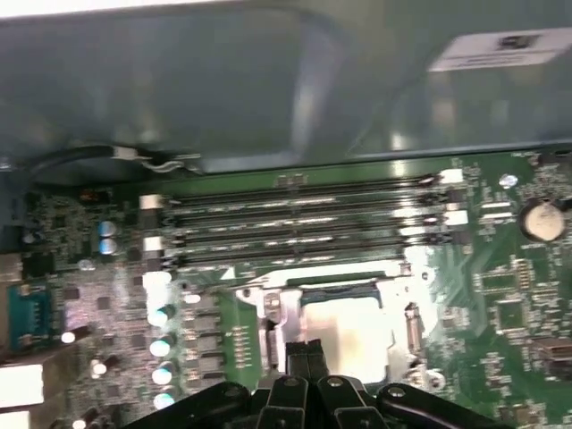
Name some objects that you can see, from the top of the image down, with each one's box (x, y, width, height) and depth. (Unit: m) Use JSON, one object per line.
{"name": "black cable", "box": [25, 145, 90, 36], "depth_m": 0.125}
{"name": "green motherboard", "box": [9, 152, 563, 275], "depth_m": 0.189}
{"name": "black RAM slot", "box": [172, 174, 266, 32], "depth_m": 0.187}
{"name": "black RAM slot", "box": [173, 200, 248, 27], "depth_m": 0.186}
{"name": "black RAM slot", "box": [172, 217, 255, 30], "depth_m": 0.186}
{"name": "silver cylindrical capacitor", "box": [98, 221, 19, 17], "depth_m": 0.177}
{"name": "black RAM slot", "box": [185, 229, 186, 20], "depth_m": 0.186}
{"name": "black RAM slot", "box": [177, 236, 231, 31], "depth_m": 0.186}
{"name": "silver cylindrical capacitor", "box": [99, 238, 19, 17], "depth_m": 0.176}
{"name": "black RAM slot", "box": [177, 244, 229, 24], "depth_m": 0.186}
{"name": "silver cylindrical capacitor", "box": [405, 302, 19, 54], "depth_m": 0.181}
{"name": "silver cylindrical capacitor", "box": [147, 304, 29, 23], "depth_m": 0.175}
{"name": "silver cylindrical capacitor", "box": [61, 325, 30, 19], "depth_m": 0.170}
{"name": "silver cylindrical capacitor", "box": [149, 332, 27, 26], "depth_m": 0.174}
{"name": "silver cylindrical capacitor", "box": [91, 355, 29, 23], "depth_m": 0.170}
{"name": "silver cylindrical capacitor", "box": [152, 361, 24, 24], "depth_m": 0.173}
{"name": "silver cylindrical capacitor", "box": [154, 385, 25, 25], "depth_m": 0.180}

